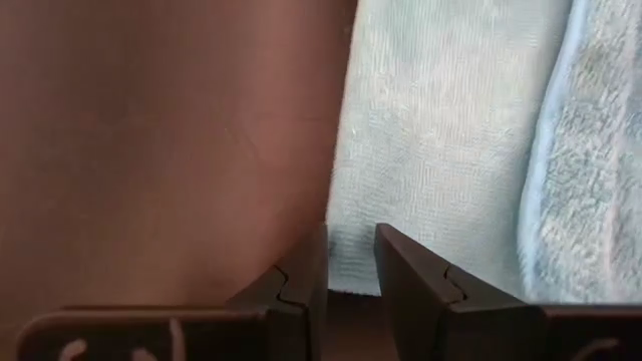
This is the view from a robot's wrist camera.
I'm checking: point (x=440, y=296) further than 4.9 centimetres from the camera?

yes

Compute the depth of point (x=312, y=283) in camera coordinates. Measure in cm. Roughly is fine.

7 centimetres

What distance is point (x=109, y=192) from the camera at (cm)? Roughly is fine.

13 centimetres

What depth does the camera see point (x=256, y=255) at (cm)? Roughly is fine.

13 centimetres

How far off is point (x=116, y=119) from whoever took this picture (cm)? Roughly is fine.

13 centimetres

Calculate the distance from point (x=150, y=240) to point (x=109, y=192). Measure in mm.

26 millimetres

